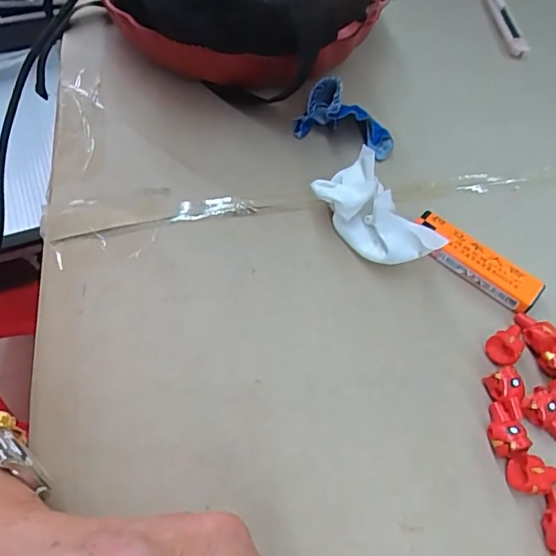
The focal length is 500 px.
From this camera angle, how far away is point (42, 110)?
510 millimetres

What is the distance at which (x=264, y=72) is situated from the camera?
14.40 inches

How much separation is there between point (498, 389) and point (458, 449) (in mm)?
36

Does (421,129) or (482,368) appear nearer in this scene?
(482,368)

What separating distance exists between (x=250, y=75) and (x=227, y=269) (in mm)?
166

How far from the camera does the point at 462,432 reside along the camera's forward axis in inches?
9.74

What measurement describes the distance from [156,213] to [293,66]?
0.488 feet

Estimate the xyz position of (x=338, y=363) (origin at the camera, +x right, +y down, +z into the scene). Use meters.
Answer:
(0.032, 0.046, 0.267)

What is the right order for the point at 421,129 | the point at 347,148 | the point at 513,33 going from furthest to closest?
1. the point at 421,129
2. the point at 513,33
3. the point at 347,148

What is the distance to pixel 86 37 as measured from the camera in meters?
0.440

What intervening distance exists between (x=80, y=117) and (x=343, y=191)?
8.07 inches

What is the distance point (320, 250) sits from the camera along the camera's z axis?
305 millimetres

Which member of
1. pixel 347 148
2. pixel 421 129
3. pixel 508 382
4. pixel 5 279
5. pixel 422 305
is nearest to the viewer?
pixel 508 382

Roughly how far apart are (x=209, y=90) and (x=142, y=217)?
14.3 centimetres

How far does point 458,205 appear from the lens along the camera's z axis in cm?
33.1

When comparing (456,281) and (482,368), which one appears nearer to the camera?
(482,368)

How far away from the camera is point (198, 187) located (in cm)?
33.0

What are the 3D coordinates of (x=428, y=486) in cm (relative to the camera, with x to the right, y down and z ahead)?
(7.0, 9.7, 23.3)

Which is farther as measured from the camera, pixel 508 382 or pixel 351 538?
pixel 508 382

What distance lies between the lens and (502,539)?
22.1 centimetres

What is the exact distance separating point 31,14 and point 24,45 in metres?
0.063

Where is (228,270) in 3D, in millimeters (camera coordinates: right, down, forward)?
(-29, -4, 295)

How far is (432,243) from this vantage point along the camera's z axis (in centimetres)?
27.0
